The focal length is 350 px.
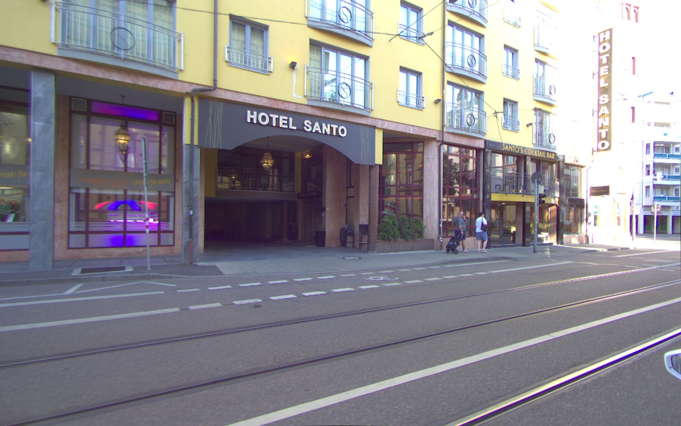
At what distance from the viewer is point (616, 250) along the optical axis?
18156mm

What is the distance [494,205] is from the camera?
21822 mm

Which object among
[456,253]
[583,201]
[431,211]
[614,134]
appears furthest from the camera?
[614,134]

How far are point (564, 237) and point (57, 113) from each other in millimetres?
25993

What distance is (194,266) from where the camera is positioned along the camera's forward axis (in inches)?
422

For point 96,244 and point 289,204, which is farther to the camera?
point 289,204

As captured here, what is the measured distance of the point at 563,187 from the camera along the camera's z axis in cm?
2263

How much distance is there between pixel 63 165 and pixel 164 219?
462 cm

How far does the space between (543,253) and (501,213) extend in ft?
28.8

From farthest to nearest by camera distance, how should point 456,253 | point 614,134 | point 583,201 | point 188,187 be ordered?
1. point 614,134
2. point 583,201
3. point 456,253
4. point 188,187

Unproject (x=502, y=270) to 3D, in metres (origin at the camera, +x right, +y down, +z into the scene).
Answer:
(5.00, 1.66, 10.99)

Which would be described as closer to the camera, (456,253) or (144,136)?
(144,136)

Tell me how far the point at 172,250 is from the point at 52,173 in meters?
4.24

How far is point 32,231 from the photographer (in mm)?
8752

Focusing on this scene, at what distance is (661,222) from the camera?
2124 inches

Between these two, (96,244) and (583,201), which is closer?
(96,244)

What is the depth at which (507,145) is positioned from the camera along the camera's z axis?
60.5ft

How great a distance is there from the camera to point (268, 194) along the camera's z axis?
731 inches

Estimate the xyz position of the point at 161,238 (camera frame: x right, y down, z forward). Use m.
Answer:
(-6.59, 0.79, 12.71)

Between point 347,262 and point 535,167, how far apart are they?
14.8 m

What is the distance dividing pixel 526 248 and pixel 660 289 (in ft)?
34.8

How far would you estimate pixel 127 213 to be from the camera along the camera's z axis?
1218 cm

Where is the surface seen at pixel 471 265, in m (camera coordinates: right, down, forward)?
(4.58, 1.71, 12.49)
